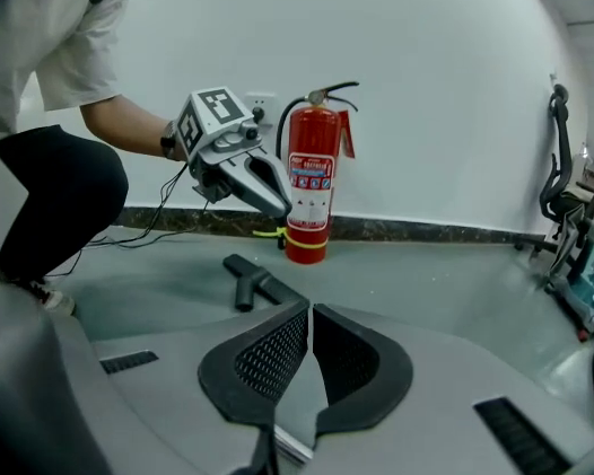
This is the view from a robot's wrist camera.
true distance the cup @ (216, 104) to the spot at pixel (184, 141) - Not in this picture
d(the spot at pixel (184, 147), the black nozzle @ (250, 281)) - 29.5 cm
camera range to the spot at pixel (295, 218) - 44.2 cm
